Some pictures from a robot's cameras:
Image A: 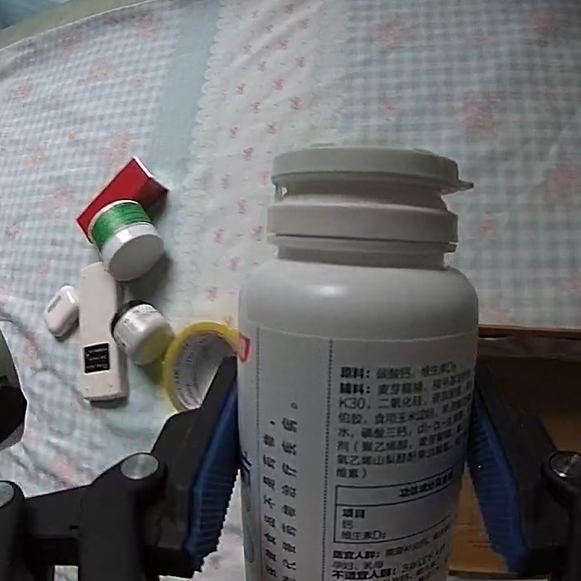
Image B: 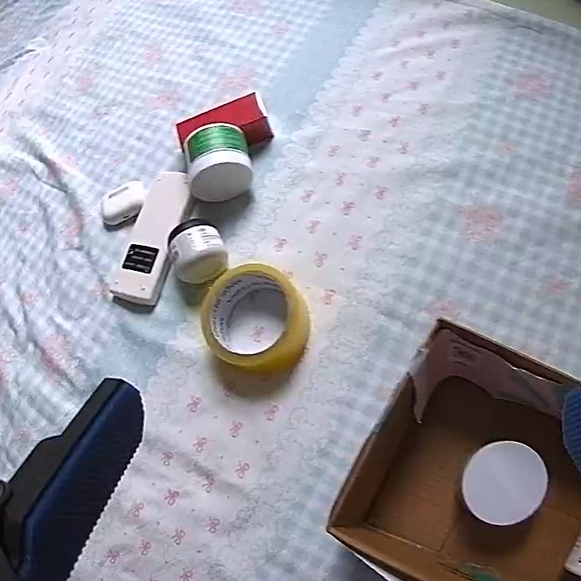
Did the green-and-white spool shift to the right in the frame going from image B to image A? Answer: No.
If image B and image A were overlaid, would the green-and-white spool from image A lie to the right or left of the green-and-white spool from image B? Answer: Left.
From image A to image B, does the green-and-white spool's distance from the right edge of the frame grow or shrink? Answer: Shrink.
